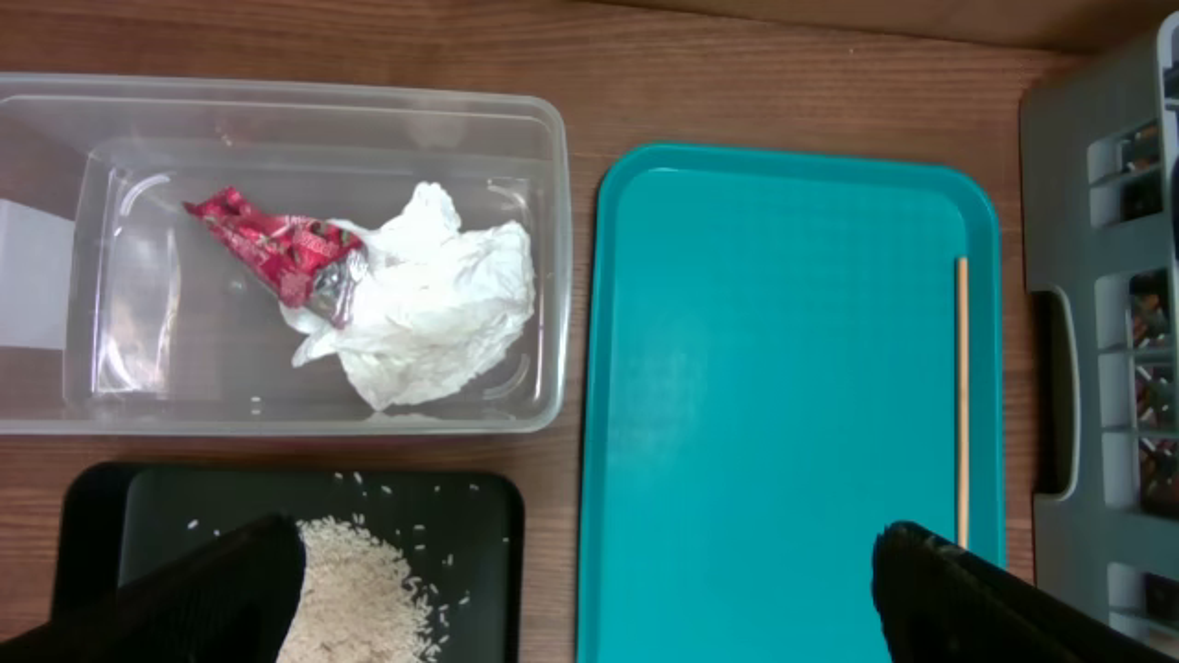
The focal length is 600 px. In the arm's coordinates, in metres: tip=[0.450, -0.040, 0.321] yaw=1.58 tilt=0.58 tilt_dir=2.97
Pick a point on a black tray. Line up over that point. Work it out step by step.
Black tray: pixel (133, 507)
Spot straight below the gripper: (534, 434)
Offset right in the image ≈ -0.259 m
Offset up in the image ≈ -0.050 m
Image right, in the arm's axes = (cos(yaw), sin(yaw)) = (cos(1.58), sin(1.58)) = (-0.009, 1.000)
Image up, in the arm's axes = (-sin(yaw), cos(yaw)) = (-1.000, -0.009)
Move = offset right * image right + offset up * image up = -0.259 * (-0.009, 1.000) + (-0.050) * (-1.000, -0.009) = (0.052, -0.259) m
Goal = tip + move = (0.450, -0.040) + (0.052, -0.259) = (0.502, -0.299) m
Length of the move = sqrt(0.052^2 + (-0.259)^2) = 0.264 m
Lined up to begin with (within 0.02 m)? 0.264 >= 0.02, so no
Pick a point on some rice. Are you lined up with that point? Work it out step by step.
Rice: pixel (361, 617)
Spot straight below the gripper: (534, 434)
Offset right in the image ≈ -0.110 m
Offset up in the image ≈ -0.119 m
Image right, in the arm's axes = (cos(yaw), sin(yaw)) = (cos(1.58), sin(1.58)) = (-0.009, 1.000)
Image up, in the arm's axes = (-sin(yaw), cos(yaw)) = (-1.000, -0.009)
Move = offset right * image right + offset up * image up = -0.110 * (-0.009, 1.000) + (-0.119) * (-1.000, -0.009) = (0.120, -0.109) m
Goal = tip + move = (0.450, -0.040) + (0.120, -0.109) = (0.570, -0.149) m
Length of the move = sqrt(0.120^2 + (-0.109)^2) = 0.162 m
Lined up (within 0.02 m)? 0.162 >= 0.02, so no
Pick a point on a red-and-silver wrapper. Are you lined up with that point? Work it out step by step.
Red-and-silver wrapper: pixel (301, 255)
Spot straight below the gripper: (534, 434)
Offset right in the image ≈ -0.143 m
Offset up in the image ≈ 0.108 m
Image right, in the arm's axes = (cos(yaw), sin(yaw)) = (cos(1.58), sin(1.58)) = (-0.009, 1.000)
Image up, in the arm's axes = (-sin(yaw), cos(yaw)) = (-1.000, -0.009)
Move = offset right * image right + offset up * image up = -0.143 * (-0.009, 1.000) + 0.108 * (-1.000, -0.009) = (-0.107, -0.144) m
Goal = tip + move = (0.450, -0.040) + (-0.107, -0.144) = (0.343, -0.184) m
Length of the move = sqrt((-0.107)^2 + (-0.144)^2) = 0.179 m
Lined up (within 0.02 m)? 0.179 >= 0.02, so no
